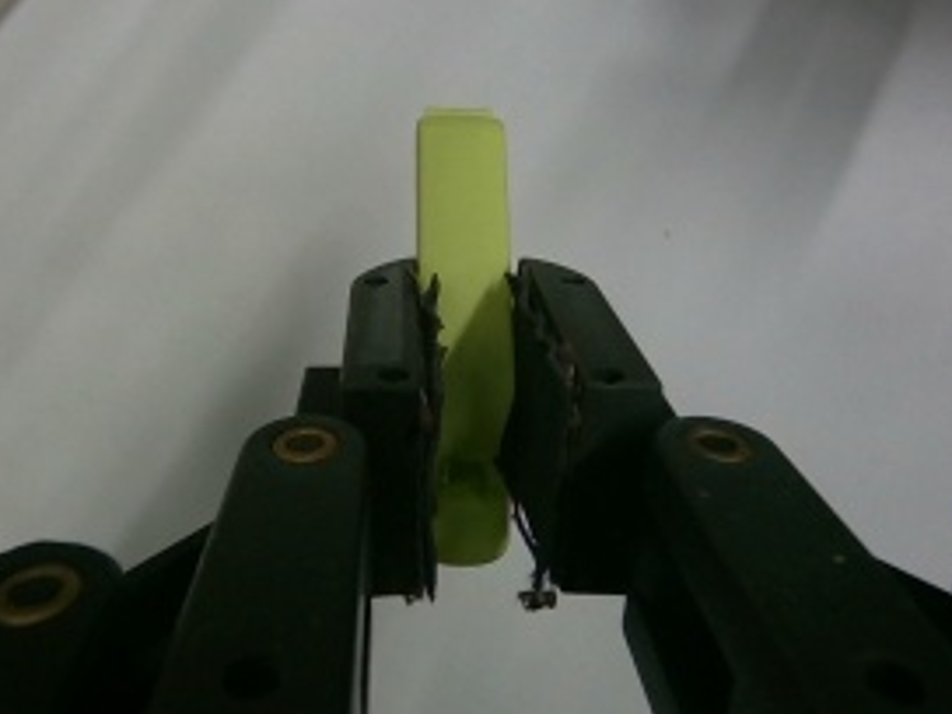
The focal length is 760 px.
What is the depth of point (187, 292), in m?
0.188
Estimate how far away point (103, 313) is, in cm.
18.5
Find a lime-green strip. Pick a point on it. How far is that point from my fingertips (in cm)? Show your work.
Where the fingertips would meet: pixel (460, 352), depth: about 11.4 cm
Lime-green strip: pixel (460, 134), depth: about 9.7 cm
Forward = object depth - fingertip depth = 9.7 - 11.4 = -1.7 cm
Right of the fingertips: about -0.1 cm
Down from the fingertips: about -2.9 cm
Straight-line distance = sqrt(forward^2 + right^2 + down^2) = sqrt((-1.7)^2 + (-0.1)^2 + (-2.9)^2) = 3.4 cm
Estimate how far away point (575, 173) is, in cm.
20.3
